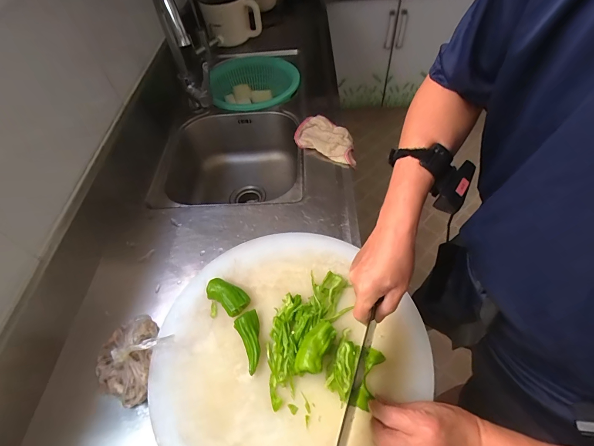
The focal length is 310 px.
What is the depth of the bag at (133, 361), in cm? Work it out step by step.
Edge pixels: (149, 315), (114, 396)
Physical size ≈ 13.2 cm
Apparent size = sqrt((149 - 114)^2 + (396 - 315)^2) = 88 px
Distance = focal length * physical size / apparent size = 310 * 13.2 / 88 = 46.5 cm
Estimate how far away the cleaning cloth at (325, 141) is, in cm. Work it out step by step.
Edge pixels: (293, 136), (355, 161)
Physical size ≈ 17.0 cm
Apparent size = sqrt((355 - 293)^2 + (161 - 136)^2) = 67 px
Distance = focal length * physical size / apparent size = 310 * 17.0 / 67 = 78.7 cm
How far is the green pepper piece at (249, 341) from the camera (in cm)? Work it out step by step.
Edge pixels: (236, 317), (255, 372)
Physical size ≈ 8.7 cm
Apparent size = sqrt((255 - 236)^2 + (372 - 317)^2) = 58 px
Distance = focal length * physical size / apparent size = 310 * 8.7 / 58 = 46.5 cm
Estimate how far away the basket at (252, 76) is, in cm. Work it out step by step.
Edge pixels: (209, 88), (300, 79)
Physical size ≈ 31.6 cm
Apparent size = sqrt((300 - 209)^2 + (88 - 79)^2) = 91 px
Distance = focal length * physical size / apparent size = 310 * 31.6 / 91 = 107.6 cm
